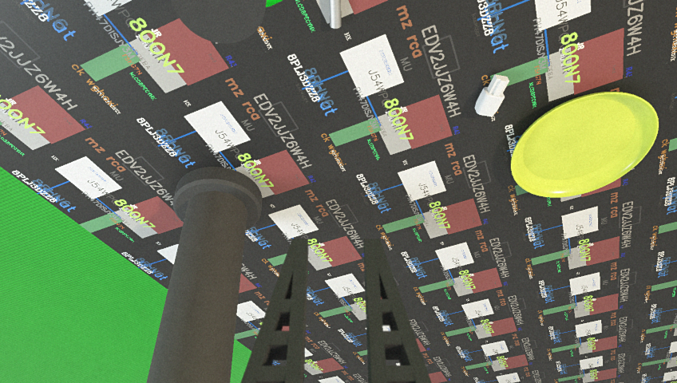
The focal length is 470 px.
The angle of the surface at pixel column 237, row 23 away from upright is 90 degrees.
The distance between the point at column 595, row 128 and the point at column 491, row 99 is 12.3 centimeters.
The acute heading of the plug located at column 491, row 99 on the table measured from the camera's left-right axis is 78 degrees.
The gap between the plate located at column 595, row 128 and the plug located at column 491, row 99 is 3.9 centimeters.
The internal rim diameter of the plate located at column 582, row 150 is 13.2 centimeters.
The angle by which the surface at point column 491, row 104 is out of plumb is 90 degrees.
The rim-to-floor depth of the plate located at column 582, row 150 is 1.1 centimeters.
